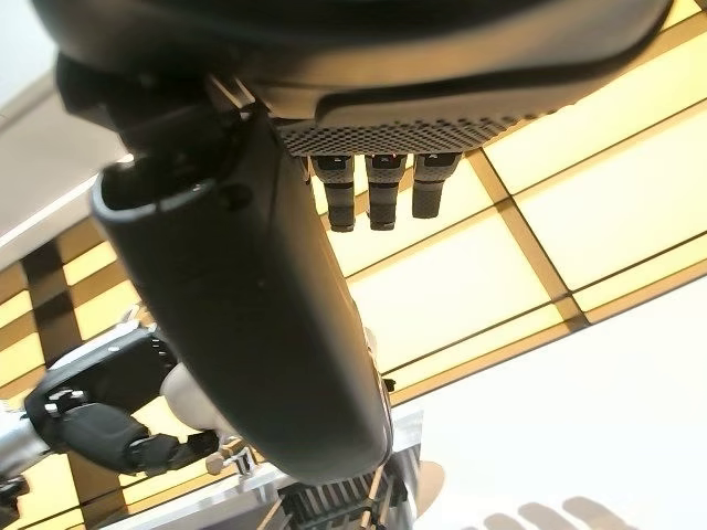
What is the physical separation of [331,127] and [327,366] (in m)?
0.046

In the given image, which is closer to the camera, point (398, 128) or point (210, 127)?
point (210, 127)

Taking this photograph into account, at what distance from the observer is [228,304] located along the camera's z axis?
0.171 feet

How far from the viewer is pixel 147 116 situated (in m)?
0.047

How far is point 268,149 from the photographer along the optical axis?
5.2cm

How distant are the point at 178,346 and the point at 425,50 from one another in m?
0.058

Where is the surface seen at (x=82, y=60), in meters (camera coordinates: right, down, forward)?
(-0.035, -0.028, 0.043)

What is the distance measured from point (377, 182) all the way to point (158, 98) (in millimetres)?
119

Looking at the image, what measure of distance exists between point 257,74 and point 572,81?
0.048 meters

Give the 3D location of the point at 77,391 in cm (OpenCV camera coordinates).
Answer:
(-20.6, 8.7, 25.0)

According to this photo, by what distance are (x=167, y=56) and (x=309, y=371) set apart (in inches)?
2.06

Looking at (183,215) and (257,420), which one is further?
(257,420)

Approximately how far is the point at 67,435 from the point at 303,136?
29.8 centimetres

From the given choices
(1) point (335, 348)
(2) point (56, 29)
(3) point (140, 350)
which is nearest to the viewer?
(2) point (56, 29)

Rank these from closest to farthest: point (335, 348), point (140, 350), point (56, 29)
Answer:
1. point (56, 29)
2. point (335, 348)
3. point (140, 350)

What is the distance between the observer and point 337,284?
0.226 ft

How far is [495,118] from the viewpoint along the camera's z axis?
64mm

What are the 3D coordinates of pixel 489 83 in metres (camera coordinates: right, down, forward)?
(0.021, -0.030, 0.052)

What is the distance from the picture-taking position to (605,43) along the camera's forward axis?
0.152ft

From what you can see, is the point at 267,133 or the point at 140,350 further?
the point at 140,350

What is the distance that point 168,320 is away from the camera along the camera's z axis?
5.3 centimetres

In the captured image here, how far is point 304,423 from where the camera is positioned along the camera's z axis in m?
0.071

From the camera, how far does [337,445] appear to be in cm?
7.8
